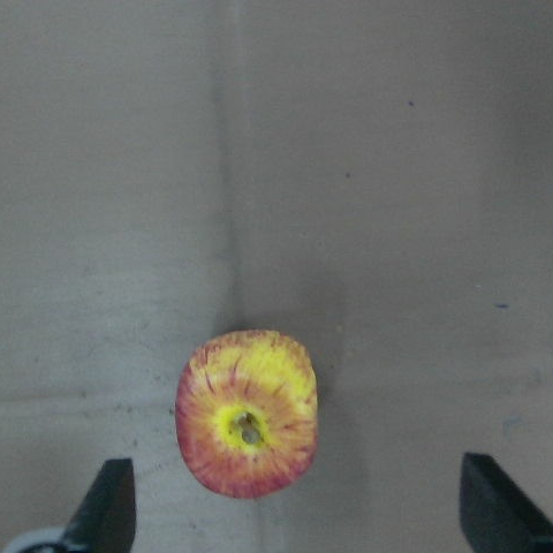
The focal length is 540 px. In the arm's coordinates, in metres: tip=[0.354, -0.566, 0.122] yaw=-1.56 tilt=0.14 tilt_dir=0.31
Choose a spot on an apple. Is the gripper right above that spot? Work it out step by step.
Apple: at (245, 400)
Going straight down, the gripper lands at: (290, 424)
Error right in the picture ≈ -0.018 m
Error up in the picture ≈ 0.009 m
Picture right, in the arm's axes = (cos(yaw), sin(yaw)) = (cos(-1.56), sin(-1.56)) = (0.011, -1.000)
Picture up, in the arm's axes = (-sin(yaw), cos(yaw)) = (1.000, 0.011)
Move = error right × picture right + error up × picture up = -0.018 × (0.011, -1.000) + 0.009 × (1.000, 0.011) = (0.009, 0.018) m
New position = tip + move = (0.354, -0.566) + (0.009, 0.018) = (0.363, -0.548) m
Distance to move = √(0.009² + 0.018²) = 0.02012 m
Lined up (within 0.02 m)? 0.02012 ≥ 0.02, so no
